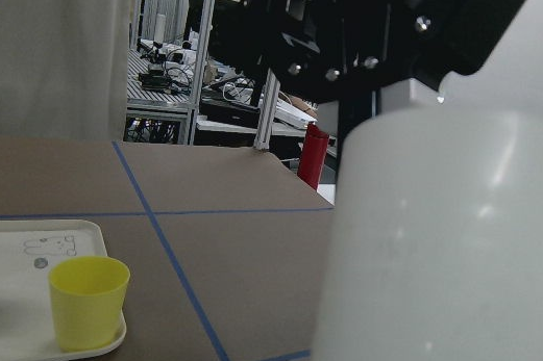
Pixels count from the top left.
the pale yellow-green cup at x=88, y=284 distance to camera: 53.1 cm
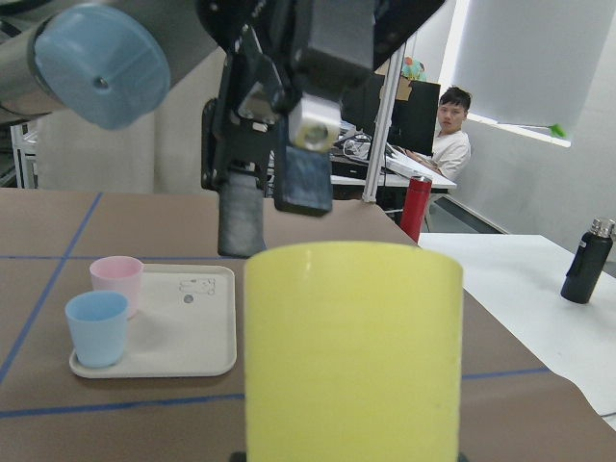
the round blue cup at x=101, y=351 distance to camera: 55.4 cm
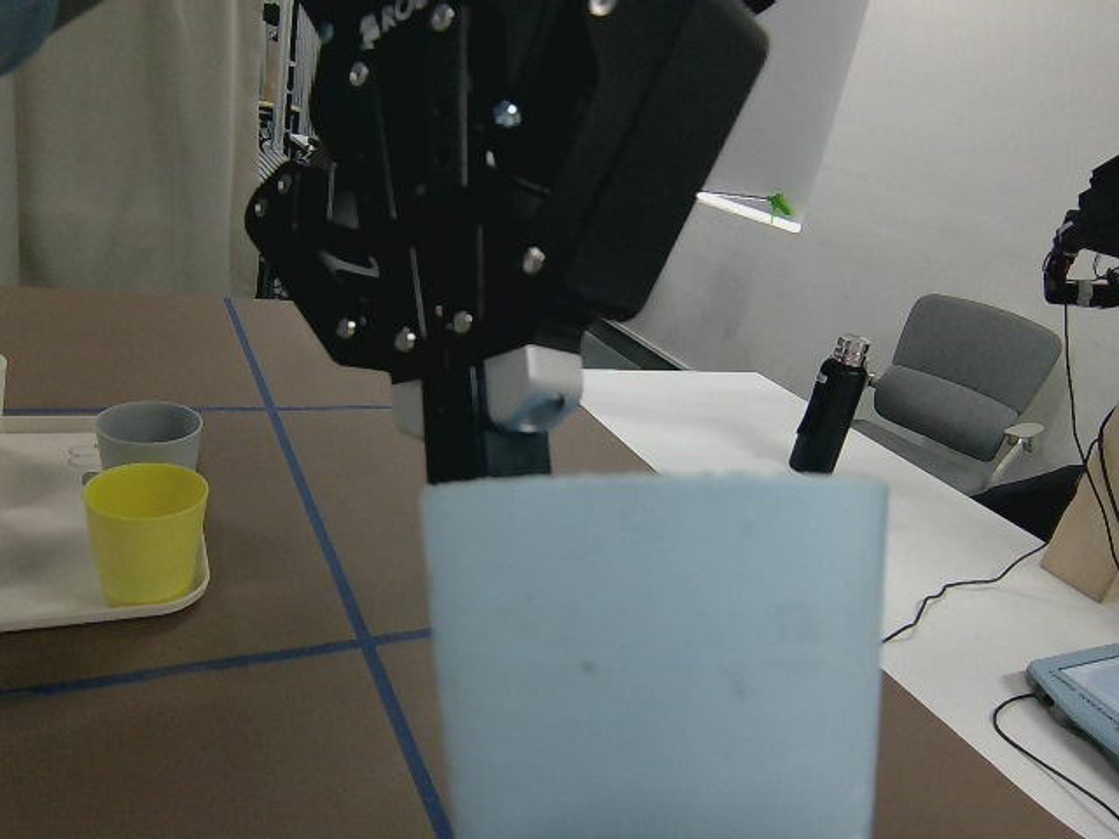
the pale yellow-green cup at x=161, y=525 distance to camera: 53.1 cm
